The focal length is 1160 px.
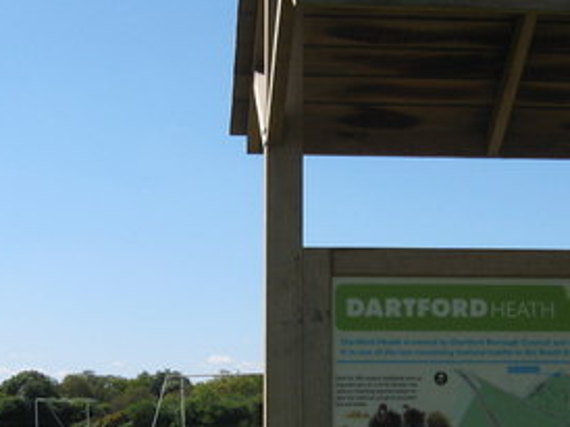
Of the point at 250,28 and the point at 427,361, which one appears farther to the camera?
the point at 250,28

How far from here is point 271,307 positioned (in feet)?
16.0

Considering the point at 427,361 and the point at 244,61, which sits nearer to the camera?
the point at 427,361

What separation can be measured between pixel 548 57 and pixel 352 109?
1.02 meters

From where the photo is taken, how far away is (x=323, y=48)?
5.80 metres

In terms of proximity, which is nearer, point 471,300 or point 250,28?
point 471,300

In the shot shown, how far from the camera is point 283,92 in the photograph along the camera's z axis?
4.94m

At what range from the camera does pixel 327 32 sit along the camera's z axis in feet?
18.6

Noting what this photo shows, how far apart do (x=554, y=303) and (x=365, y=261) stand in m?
0.85

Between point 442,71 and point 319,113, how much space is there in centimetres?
66

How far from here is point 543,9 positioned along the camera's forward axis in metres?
4.65

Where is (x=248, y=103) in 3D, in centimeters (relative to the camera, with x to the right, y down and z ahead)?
(-21, -62, 664)

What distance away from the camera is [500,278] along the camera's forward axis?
500 centimetres

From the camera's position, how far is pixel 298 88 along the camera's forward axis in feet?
16.7

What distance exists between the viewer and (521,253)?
198 inches

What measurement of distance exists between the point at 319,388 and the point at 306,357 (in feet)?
0.47

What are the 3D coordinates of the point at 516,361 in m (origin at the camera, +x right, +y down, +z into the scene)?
(1.00, 0.64, 4.97)

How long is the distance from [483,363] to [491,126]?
163 cm

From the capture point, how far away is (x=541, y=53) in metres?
5.92

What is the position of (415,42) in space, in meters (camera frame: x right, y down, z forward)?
(0.64, -0.83, 5.81)

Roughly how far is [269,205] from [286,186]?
0.38ft
